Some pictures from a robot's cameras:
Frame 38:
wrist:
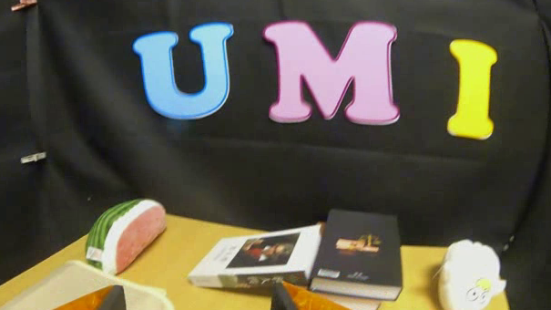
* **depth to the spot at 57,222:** 0.972 meters
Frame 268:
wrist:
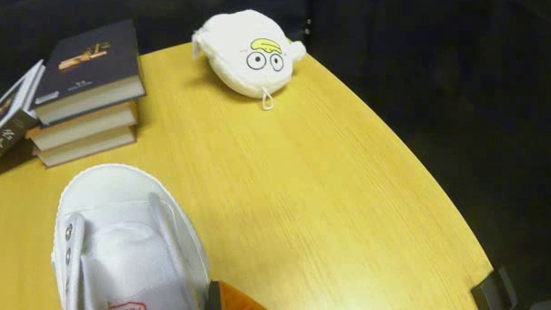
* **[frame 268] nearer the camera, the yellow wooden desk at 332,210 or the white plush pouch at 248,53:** The yellow wooden desk
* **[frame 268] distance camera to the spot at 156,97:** 0.496 meters
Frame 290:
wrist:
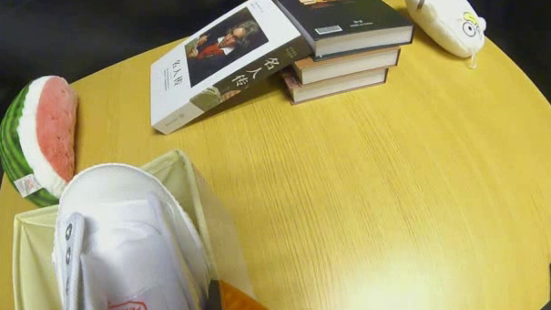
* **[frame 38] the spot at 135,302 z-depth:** 0.343 meters
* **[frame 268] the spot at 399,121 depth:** 0.834 meters
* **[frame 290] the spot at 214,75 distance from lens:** 0.401 meters
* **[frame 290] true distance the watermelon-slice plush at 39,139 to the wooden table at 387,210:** 0.525 meters
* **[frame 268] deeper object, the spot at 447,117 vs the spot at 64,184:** The spot at 447,117
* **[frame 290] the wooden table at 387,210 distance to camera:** 0.358 meters
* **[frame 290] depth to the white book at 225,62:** 0.403 meters
